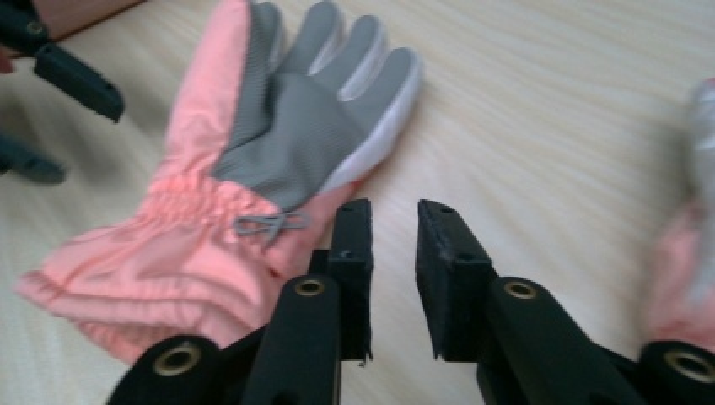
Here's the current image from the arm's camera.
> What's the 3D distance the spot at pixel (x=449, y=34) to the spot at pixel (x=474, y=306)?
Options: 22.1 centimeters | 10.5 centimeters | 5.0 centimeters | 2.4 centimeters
22.1 centimeters
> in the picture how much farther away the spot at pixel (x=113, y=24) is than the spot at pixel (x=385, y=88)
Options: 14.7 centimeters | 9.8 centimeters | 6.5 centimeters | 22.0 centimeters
9.8 centimeters
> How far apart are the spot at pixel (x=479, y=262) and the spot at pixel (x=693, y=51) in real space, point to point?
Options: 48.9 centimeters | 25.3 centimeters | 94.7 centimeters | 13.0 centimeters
25.3 centimeters
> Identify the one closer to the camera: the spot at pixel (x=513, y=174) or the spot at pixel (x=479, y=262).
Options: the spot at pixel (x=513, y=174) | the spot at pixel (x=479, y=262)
the spot at pixel (x=479, y=262)
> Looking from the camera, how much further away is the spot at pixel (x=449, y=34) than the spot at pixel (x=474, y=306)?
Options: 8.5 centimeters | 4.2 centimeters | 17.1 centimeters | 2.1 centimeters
17.1 centimeters
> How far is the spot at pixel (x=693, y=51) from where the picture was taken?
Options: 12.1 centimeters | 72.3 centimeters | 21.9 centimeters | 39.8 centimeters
21.9 centimeters
